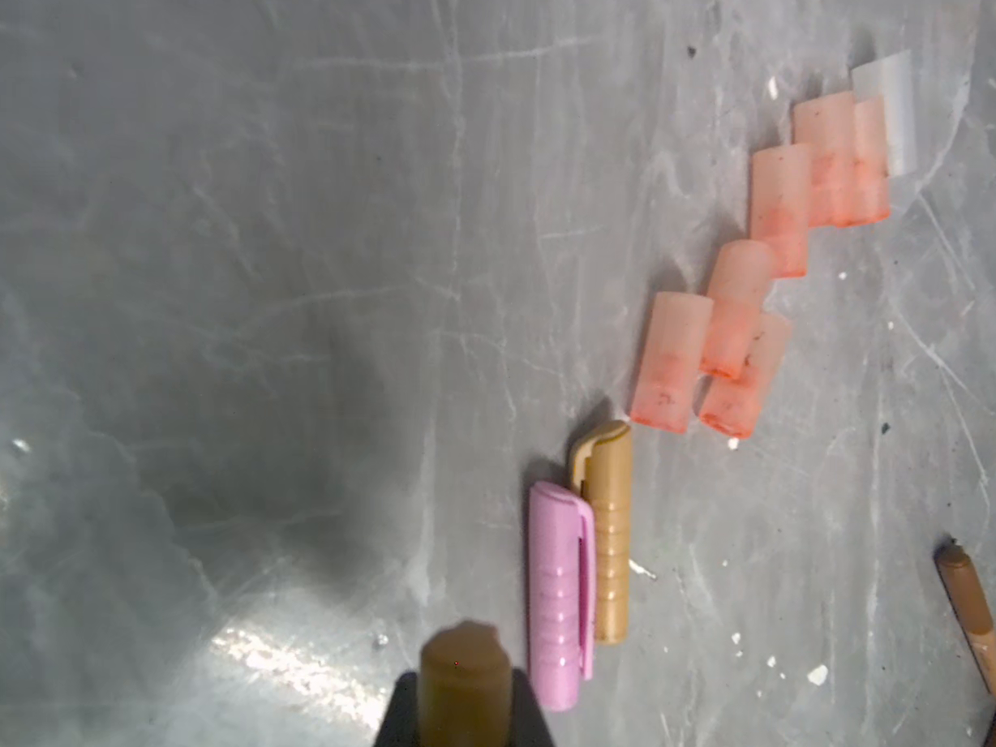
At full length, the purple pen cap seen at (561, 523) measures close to 59 millimeters.
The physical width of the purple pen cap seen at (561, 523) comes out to 18 millimeters.
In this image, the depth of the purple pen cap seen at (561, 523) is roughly 140 millimeters.
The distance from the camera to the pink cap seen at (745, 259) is 155 millimeters.
